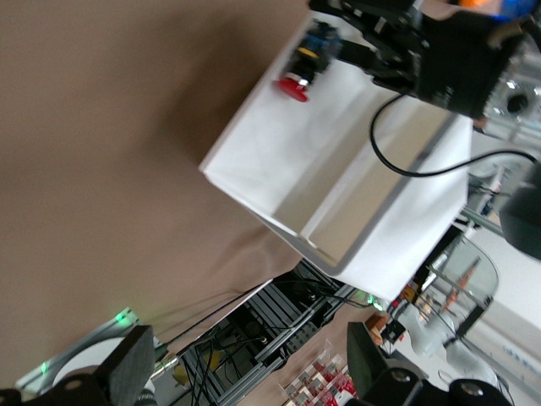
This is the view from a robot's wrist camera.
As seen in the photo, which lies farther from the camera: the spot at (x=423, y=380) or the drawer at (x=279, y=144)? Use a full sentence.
In terms of distance to the camera, between the spot at (x=423, y=380) and the drawer at (x=279, y=144) the larger belongs to the drawer at (x=279, y=144).
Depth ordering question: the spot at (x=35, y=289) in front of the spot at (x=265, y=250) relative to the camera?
Yes.
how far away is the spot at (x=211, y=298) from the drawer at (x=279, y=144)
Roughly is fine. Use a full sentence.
Going straight from the drawer at (x=279, y=144) to the spot at (x=211, y=298) covers 19 inches.
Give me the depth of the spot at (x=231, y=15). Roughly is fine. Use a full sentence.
Relative to the camera, the spot at (x=231, y=15) sits at a depth of 17 inches.
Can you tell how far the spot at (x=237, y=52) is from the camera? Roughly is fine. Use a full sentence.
Measured from the camera, the spot at (x=237, y=52) is 19 inches away.
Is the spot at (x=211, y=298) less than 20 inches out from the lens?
No.
